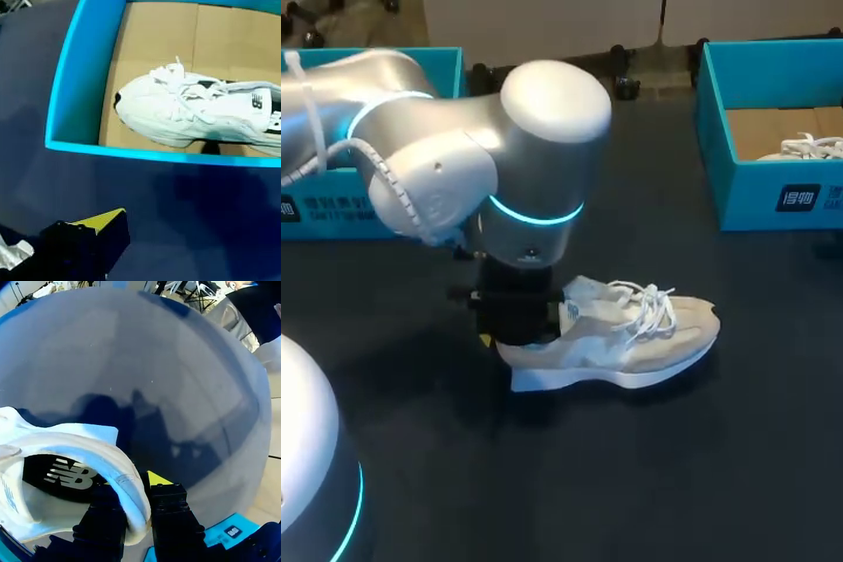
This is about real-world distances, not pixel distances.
Q: distance between the spot at pixel x=177, y=173 and the spot at pixel x=200, y=46?
Answer:
Approximately 21.6 centimeters
Is the spot at pixel x=97, y=176 more distant from the camera than 20 centimeters? True or false?
Answer:
True
Guess how far the spot at pixel x=112, y=187 is from the lens.
Answer:
Approximately 35.8 centimeters
Can you tell how far the spot at pixel x=200, y=46 is from the camera?
Answer:
Approximately 34.0 centimeters
the depth at the spot at pixel x=179, y=227?
Answer:
Approximately 32.9 centimeters
Looking at this photo, what's the depth of the spot at pixel x=167, y=266?
Answer:
Approximately 32.9 centimeters
how far between the spot at pixel x=201, y=3 and the spot at pixel x=167, y=266
Answer:
Approximately 48.1 centimeters
